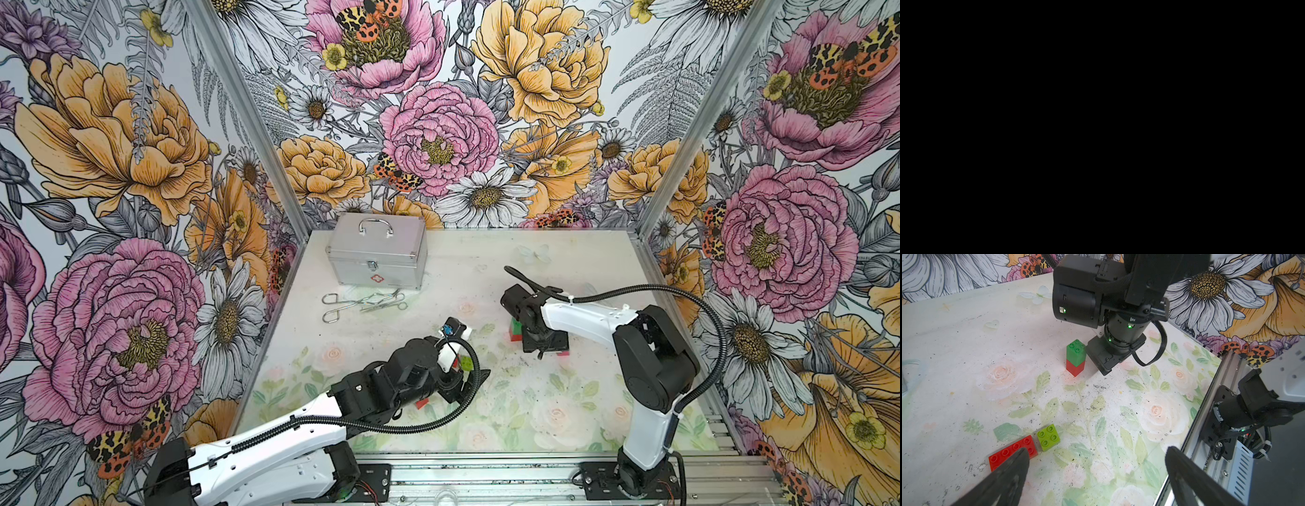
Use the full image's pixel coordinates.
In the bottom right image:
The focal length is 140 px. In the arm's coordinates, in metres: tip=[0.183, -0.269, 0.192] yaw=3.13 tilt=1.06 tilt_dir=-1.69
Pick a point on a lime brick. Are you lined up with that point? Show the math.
Lime brick: pixel (1048, 438)
Spot straight below the gripper: (1080, 468)
Offset right in the image ≈ -0.058 m
Offset up in the image ≈ 0.040 m
Image right, in the arm's axes = (cos(yaw), sin(yaw)) = (cos(3.13), sin(3.13)) = (-1.000, 0.012)
Image up, in the arm's axes = (-sin(yaw), cos(yaw)) = (-0.012, -1.000)
Move = offset right × image right + offset up × image up = -0.058 × (-1.000, 0.012) + 0.040 × (-0.012, -1.000) = (0.058, -0.041) m
Goal = tip + move = (0.183, -0.269) + (0.058, -0.041) = (0.241, -0.310) m
Distance to move = √(0.058² + (-0.041)²) = 0.071 m
Lined up (within 0.02 m)? 0.071 ≥ 0.02, so no
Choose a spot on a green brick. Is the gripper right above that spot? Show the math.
Green brick: pixel (1075, 351)
Spot straight below the gripper: (1080, 468)
Offset right in the image ≈ -0.026 m
Offset up in the image ≈ 0.188 m
Image right, in the arm's axes = (cos(yaw), sin(yaw)) = (cos(3.13), sin(3.13)) = (-1.000, 0.012)
Image up, in the arm's axes = (-sin(yaw), cos(yaw)) = (-0.012, -1.000)
Move = offset right × image right + offset up × image up = -0.026 × (-1.000, 0.012) + 0.188 × (-0.012, -1.000) = (0.024, -0.188) m
Goal = tip + move = (0.183, -0.269) + (0.024, -0.188) = (0.207, -0.457) m
Distance to move = √(0.024² + (-0.188)²) = 0.190 m
Lined up (within 0.02 m)? 0.190 ≥ 0.02, so no
